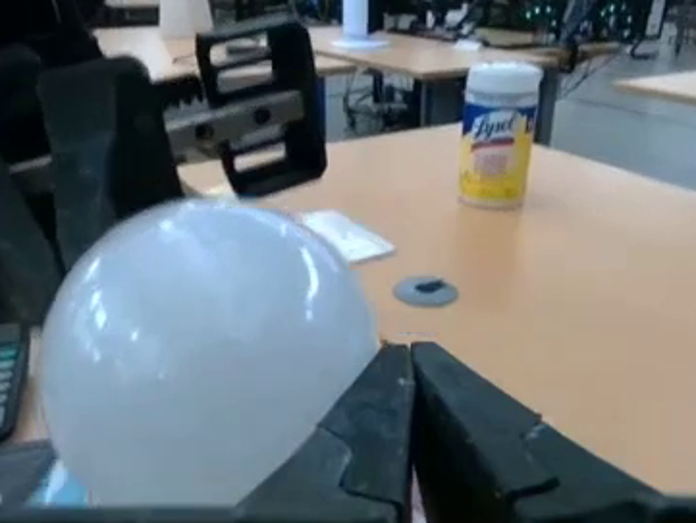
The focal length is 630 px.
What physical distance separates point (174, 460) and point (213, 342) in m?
0.019

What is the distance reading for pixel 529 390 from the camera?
1.822 ft

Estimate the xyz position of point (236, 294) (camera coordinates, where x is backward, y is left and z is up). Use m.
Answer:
(-0.104, 0.019, -0.005)

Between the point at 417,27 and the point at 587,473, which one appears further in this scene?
the point at 417,27

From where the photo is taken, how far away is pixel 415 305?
69.3cm

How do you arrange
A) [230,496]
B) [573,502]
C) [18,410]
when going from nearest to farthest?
[573,502] < [230,496] < [18,410]

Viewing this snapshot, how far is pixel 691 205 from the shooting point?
38.48 inches

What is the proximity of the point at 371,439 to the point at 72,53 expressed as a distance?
169 mm

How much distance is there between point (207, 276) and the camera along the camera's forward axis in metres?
0.104

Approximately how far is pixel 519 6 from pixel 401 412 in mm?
3586

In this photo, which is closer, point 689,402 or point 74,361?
point 74,361

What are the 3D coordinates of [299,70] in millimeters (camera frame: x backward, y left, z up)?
(-210, 16, 64)

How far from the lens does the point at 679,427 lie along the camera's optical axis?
20.05 inches

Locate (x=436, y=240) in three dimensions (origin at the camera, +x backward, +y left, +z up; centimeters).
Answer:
(-85.4, -12.1, 2.9)

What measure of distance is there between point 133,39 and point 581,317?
2457 mm

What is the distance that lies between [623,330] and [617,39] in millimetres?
3181

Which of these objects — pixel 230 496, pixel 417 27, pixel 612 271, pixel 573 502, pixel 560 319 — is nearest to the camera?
pixel 573 502

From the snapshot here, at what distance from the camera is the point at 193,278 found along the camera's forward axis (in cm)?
10.4

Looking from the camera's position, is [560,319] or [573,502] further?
[560,319]

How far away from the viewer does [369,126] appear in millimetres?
3585

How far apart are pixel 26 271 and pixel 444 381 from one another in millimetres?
105

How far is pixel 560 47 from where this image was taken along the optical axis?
9.689 ft

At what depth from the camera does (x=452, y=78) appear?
2431mm
